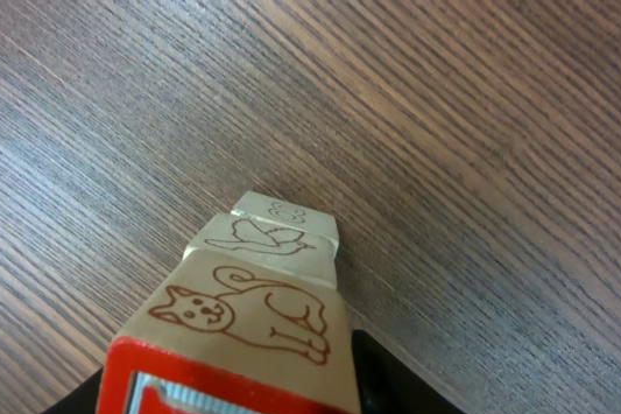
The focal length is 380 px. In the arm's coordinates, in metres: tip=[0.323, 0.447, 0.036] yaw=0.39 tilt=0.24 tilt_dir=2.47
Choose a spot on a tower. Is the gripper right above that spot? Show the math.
Tower: at (260, 306)
Where the gripper would land: (272, 277)
Gap right in the image: about 0.004 m
Gap up in the image: about 0.025 m, after correcting for the viewing angle (in raw pixels, the point is below the landing spot)
Image right, in the arm's axes = (cos(yaw), sin(yaw)) = (cos(0.39), sin(0.39)) = (0.925, 0.380)
Image up, in the arm's axes = (-sin(yaw), cos(yaw)) = (-0.380, 0.925)
Move = gap right * image right + gap up * image up = 0.004 * (0.925, 0.380) + 0.025 * (-0.380, 0.925) = (-0.006, 0.025) m
Goal = tip + move = (0.323, 0.447) + (-0.006, 0.025) = (0.317, 0.472) m
Distance to move = sqrt((-0.006)^2 + 0.025^2) = 0.026 m
Lined up (within 0.02 m)? 0.026 >= 0.02, so no
